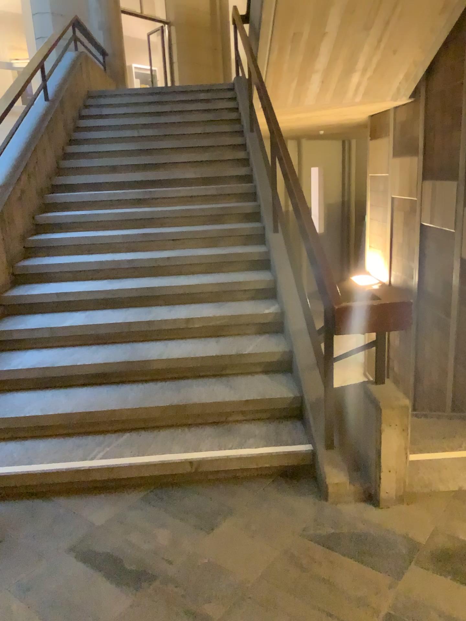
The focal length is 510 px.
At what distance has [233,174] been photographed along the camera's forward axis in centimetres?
491

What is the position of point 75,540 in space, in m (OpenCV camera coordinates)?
(-0.67, 1.01, 2.19)

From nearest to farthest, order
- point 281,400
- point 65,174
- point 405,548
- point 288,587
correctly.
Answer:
point 288,587 < point 405,548 < point 281,400 < point 65,174

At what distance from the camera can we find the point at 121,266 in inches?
152

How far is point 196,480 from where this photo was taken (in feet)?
8.39

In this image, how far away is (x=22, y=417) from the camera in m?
2.90

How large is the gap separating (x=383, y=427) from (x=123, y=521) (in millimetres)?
1225

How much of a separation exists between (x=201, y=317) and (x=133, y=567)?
1.73m

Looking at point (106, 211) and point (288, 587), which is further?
point (106, 211)

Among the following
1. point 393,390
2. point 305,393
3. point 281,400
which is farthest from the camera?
point 281,400

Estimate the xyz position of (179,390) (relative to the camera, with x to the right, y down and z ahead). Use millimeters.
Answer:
(-305, 506, 2998)

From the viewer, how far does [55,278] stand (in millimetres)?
3783

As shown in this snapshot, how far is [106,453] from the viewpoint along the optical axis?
2.60m

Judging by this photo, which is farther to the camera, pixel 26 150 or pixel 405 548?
pixel 26 150

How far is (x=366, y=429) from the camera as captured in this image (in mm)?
2570

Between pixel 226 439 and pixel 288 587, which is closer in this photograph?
pixel 288 587

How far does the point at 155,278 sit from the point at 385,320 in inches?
80.5

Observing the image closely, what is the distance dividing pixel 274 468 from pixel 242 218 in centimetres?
247

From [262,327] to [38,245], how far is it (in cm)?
197

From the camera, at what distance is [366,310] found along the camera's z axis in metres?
2.10

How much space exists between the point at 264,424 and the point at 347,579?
1.02 meters

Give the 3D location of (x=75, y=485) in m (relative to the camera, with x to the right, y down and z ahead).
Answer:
(-0.77, 0.90, 2.54)

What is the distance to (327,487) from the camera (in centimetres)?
243
